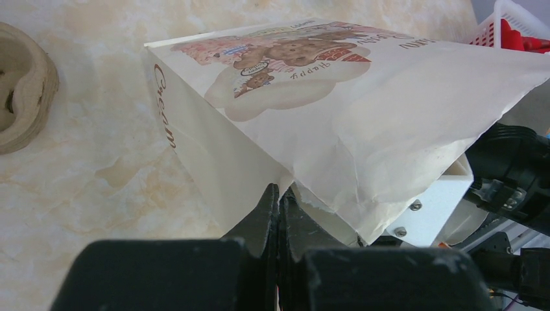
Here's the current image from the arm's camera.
### How far would I have to move to get from the worktop at pixel (98, 168) to point (144, 163) in a straight line? Tell me briefly.
About 4.5 centimeters apart.

### How far would I have to move to get from point (489, 229) to the printed paper bag at pixel (337, 109) in a straight line? Tell me briefly.
About 59.6 centimeters apart.

### How far would I have to move to get from point (128, 128) to point (148, 149) in a straight line? Tell me briefly.
About 3.2 centimeters apart.

### How far would I have to move to get from point (107, 65) to point (141, 188) in a straight line? Tell me briefly.
About 14.4 centimeters apart.

